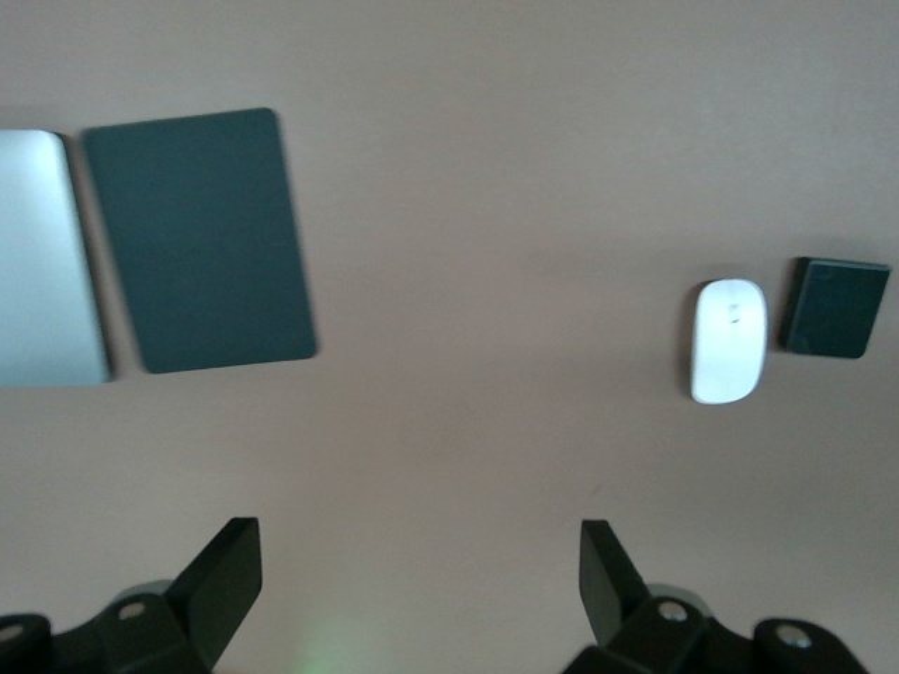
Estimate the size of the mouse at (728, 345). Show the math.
True size ≈ 10.9 cm
Endpoints: (726, 401), (732, 279)
Size in pixels = √((732 − 726)² + (401 − 279)²) = 122 px
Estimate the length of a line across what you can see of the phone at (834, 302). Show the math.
True size ≈ 8.3 cm
Endpoints: (824, 355), (843, 260)
Size in pixels = √((843 − 824)² + (355 − 260)²) = 97 px
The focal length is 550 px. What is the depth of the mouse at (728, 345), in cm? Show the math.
Distance = focal length × true size / size in pixels = 550 × 10.9 / 122 = 49.1 cm
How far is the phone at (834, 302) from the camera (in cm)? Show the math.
Distance = focal length × true size / size in pixels = 550 × 8.3 / 97 = 47.1 cm
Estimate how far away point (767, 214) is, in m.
0.46
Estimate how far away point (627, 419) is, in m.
0.51
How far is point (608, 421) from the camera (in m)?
0.51
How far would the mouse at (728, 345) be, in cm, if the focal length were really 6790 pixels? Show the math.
Distance = focal length × true size / size in pixels = 6790 × 10.9 / 122 = 606.6 cm
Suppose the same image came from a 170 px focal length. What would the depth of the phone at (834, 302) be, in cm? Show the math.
Distance = focal length × true size / size in pixels = 170 × 8.3 / 97 = 14.5 cm
